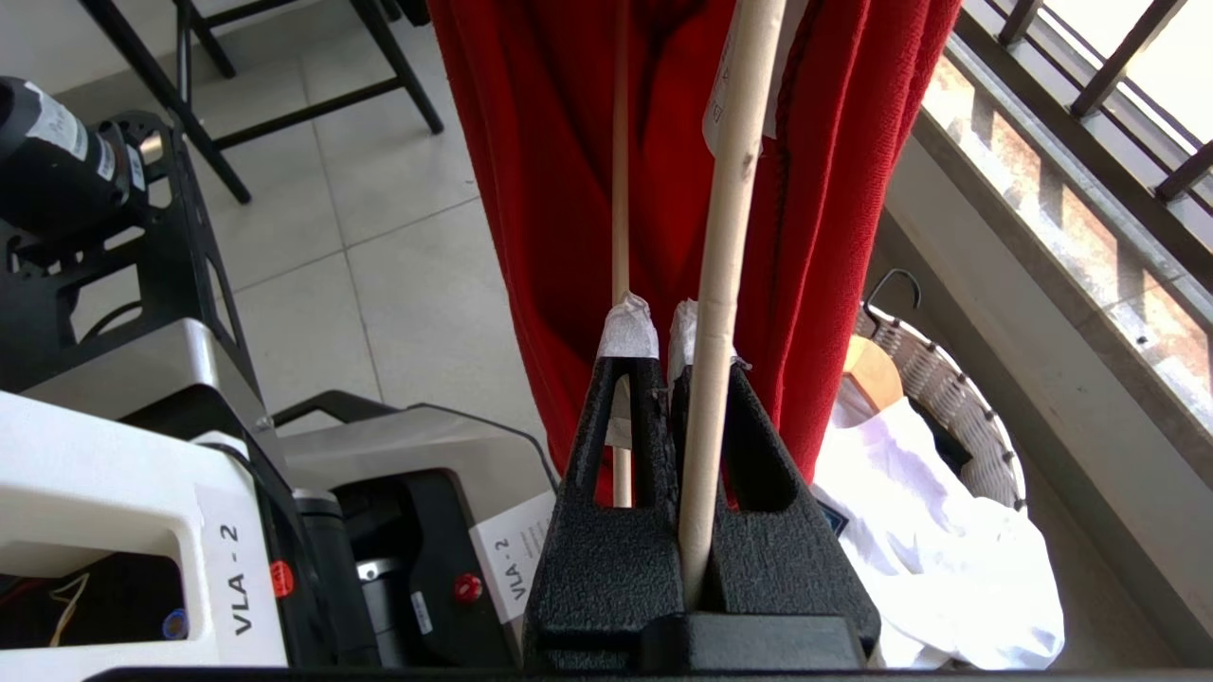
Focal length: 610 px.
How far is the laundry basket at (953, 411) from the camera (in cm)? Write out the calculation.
Real size ≈ 21.7 cm
Endpoints: (880, 309), (1026, 513)
Apparent size = √((1026 - 880)² + (513 - 309)²) = 251 px
Depth = focal length · real size / apparent size = 610 · 21.7 / 251 = 52.7 cm
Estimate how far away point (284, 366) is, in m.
1.046
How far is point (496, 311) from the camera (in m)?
1.064
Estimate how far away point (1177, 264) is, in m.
0.630
